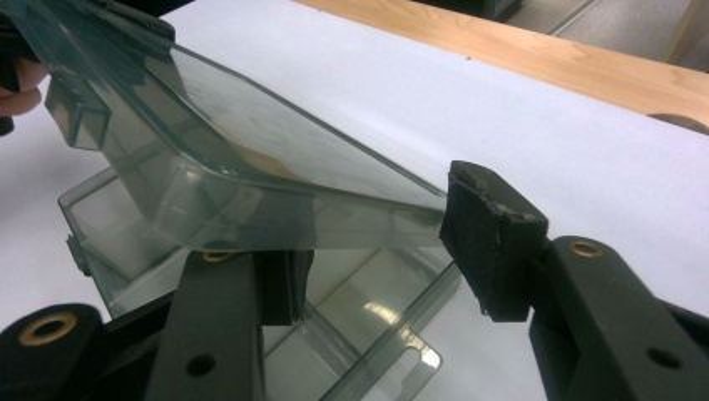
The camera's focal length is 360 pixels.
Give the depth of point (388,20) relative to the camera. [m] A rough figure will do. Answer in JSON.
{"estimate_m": 0.42}
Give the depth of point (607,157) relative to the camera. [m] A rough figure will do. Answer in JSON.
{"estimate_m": 0.22}
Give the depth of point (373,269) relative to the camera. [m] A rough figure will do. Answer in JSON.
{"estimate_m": 0.20}
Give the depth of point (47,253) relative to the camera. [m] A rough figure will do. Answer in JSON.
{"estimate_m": 0.24}
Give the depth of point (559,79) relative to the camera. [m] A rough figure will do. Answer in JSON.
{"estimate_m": 0.31}
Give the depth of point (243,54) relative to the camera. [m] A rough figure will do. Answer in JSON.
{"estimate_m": 0.38}
